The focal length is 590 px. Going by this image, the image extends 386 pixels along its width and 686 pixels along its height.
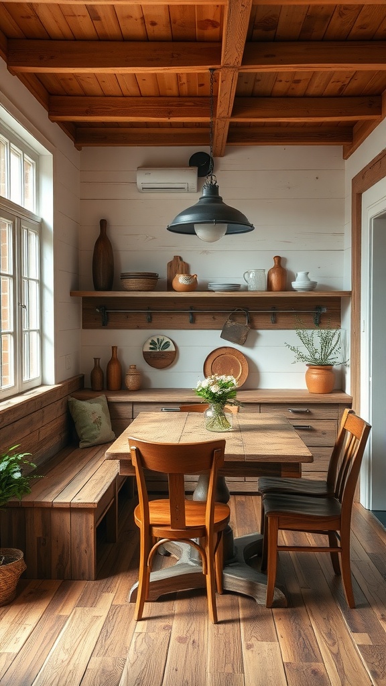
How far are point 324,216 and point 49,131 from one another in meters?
2.29

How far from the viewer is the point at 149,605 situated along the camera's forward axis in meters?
2.79

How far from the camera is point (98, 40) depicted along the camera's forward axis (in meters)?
3.24

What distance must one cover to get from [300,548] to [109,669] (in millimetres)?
984

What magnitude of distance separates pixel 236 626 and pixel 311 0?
109 inches

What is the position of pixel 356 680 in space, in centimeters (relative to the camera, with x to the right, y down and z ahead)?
(61, 126, 220)

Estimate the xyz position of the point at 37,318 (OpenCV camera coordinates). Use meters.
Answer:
(-1.06, -0.17, 4.02)

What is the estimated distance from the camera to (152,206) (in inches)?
194

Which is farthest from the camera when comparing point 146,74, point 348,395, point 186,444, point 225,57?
point 348,395

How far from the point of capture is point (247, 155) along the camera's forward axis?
16.1 ft

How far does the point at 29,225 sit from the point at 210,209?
1547 mm

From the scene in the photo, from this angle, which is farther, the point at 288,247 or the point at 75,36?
the point at 288,247

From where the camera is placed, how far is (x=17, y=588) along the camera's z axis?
9.73 ft

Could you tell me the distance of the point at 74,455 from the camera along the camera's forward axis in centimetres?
406

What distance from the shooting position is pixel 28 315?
389 cm

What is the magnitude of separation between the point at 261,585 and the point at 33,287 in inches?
93.8

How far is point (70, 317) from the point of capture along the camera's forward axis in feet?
15.2

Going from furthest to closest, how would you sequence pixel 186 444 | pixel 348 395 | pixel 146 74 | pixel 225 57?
pixel 348 395
pixel 146 74
pixel 225 57
pixel 186 444

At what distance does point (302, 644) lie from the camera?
2.45 m

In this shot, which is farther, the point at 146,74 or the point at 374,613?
the point at 146,74

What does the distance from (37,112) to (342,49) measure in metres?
1.88

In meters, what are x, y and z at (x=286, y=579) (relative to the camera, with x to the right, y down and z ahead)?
(0.49, 1.25, 3.11)

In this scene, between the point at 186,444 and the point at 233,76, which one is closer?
the point at 186,444
